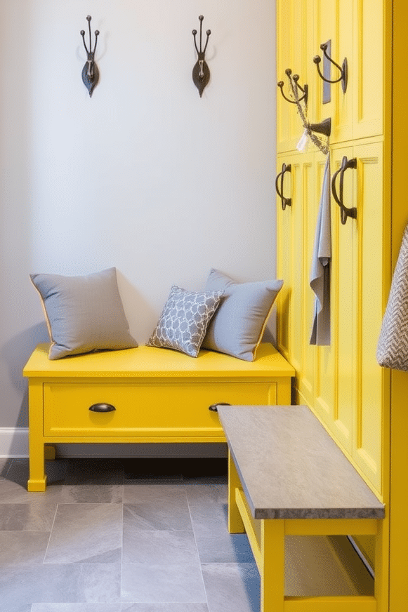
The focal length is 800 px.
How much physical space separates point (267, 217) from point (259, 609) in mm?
1757

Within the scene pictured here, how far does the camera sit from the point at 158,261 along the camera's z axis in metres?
3.59

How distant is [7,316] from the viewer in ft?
11.7

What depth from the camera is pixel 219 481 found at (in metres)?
3.46

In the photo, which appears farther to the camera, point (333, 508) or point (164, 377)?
point (164, 377)

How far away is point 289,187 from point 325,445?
1232 millimetres

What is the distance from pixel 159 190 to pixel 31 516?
1.48 metres

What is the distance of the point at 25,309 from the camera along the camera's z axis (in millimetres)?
3579

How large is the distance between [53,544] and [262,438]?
833 mm

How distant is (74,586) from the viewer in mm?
2481

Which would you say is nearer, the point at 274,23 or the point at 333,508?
the point at 333,508

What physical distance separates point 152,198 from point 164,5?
0.86 metres

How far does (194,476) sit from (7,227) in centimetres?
137

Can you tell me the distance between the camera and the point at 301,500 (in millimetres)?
2104

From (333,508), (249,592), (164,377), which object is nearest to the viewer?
(333,508)

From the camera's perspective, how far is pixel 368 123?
83.2 inches

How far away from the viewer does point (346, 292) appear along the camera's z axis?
7.75 feet

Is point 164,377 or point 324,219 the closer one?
point 324,219

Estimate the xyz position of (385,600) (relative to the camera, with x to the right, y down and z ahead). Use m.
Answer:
(0.46, 0.74, 2.11)

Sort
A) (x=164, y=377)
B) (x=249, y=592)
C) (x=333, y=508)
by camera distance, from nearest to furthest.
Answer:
(x=333, y=508), (x=249, y=592), (x=164, y=377)

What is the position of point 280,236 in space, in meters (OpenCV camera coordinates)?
(0.34, -0.31, 3.53)

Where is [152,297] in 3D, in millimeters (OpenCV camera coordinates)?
(-236, -41, 3605)

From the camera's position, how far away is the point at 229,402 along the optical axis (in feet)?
10.6
